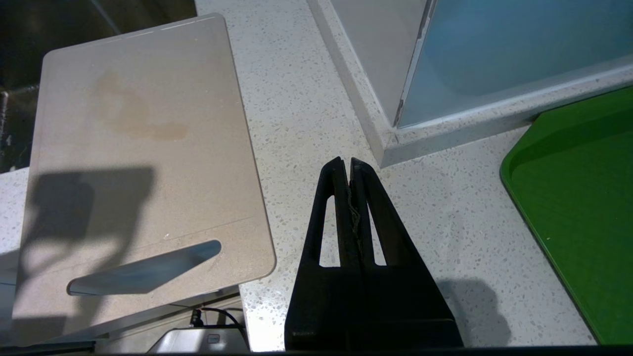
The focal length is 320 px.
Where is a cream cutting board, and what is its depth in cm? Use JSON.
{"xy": [138, 148], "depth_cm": 39.8}
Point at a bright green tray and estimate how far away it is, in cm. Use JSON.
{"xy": [578, 197], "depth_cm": 34.2}
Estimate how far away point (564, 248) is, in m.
0.320
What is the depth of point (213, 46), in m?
0.463
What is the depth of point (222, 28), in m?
0.478
